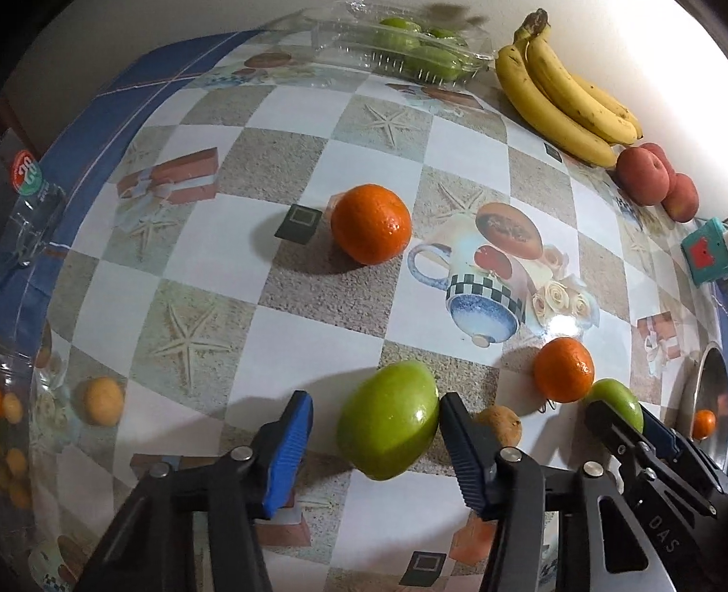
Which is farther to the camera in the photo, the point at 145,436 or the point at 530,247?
the point at 530,247

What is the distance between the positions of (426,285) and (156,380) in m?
0.154

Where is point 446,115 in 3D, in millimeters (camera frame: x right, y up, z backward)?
(67, 151, -204)

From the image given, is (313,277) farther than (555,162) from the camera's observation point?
No

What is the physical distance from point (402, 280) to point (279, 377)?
0.261 feet

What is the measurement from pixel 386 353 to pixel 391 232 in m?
0.057

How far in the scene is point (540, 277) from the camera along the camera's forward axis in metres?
0.164

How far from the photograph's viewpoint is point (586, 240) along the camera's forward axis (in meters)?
0.181

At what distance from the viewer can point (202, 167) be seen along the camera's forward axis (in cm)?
16.5

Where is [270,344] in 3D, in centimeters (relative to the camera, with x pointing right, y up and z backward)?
(-4.5, -2.3, -13.5)

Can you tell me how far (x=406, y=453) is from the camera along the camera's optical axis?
0.095 m

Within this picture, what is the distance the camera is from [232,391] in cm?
12.5

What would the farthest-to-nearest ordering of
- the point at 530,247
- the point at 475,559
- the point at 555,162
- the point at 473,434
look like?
the point at 555,162
the point at 530,247
the point at 475,559
the point at 473,434

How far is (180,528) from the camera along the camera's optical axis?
0.148 ft

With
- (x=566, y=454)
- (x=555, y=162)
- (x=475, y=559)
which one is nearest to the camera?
(x=475, y=559)

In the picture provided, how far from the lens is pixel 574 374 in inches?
4.49

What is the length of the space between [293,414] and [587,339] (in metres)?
0.185

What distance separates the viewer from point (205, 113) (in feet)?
0.592

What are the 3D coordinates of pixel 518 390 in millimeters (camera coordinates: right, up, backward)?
(85, -51, -139)

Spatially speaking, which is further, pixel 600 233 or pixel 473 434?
pixel 600 233

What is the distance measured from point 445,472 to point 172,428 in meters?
0.140

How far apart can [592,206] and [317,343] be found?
25.8 cm

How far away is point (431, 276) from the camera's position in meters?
0.156
